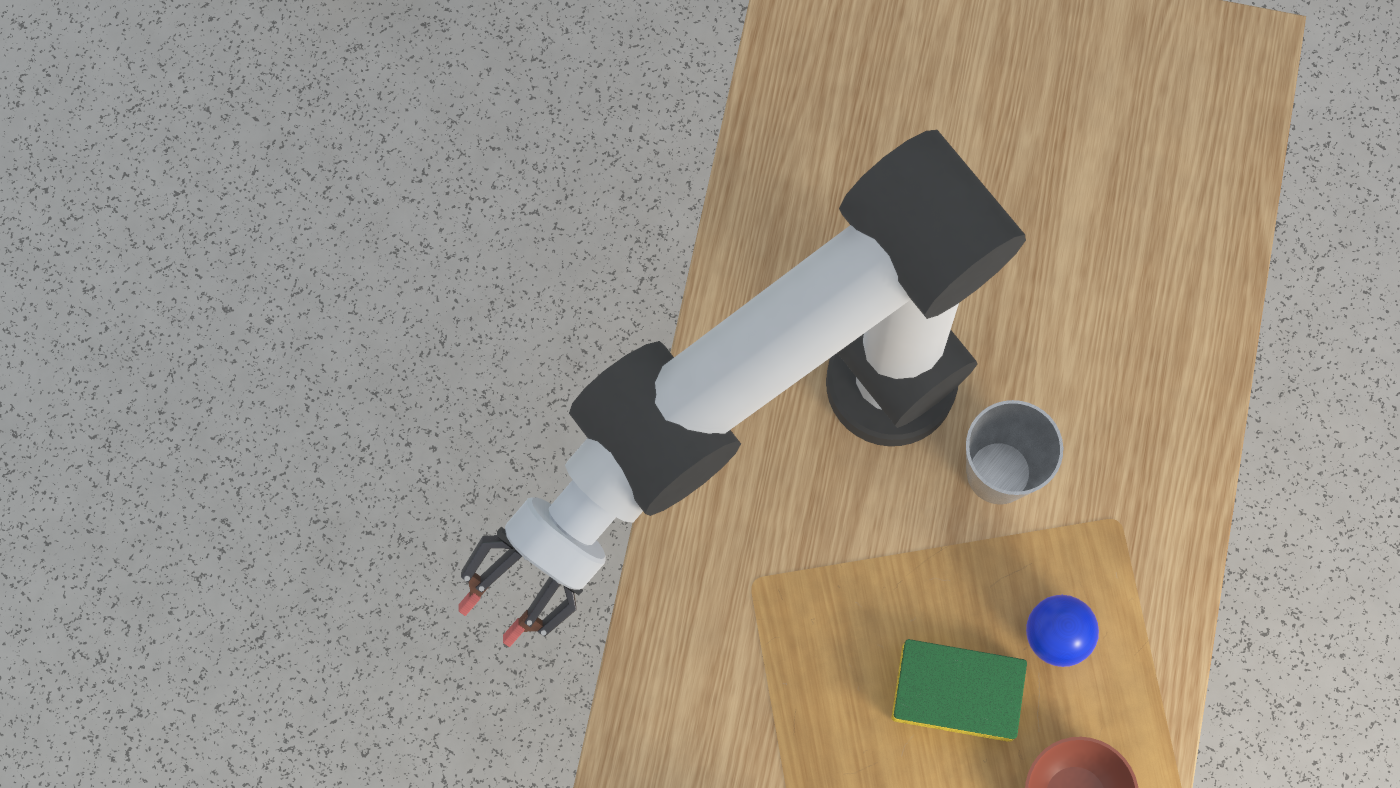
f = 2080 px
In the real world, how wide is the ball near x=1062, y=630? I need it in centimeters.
Approximately 6 centimeters.
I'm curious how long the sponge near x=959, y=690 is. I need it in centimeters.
Approximately 12 centimeters.
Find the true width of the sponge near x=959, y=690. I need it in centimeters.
Approximately 8 centimeters.
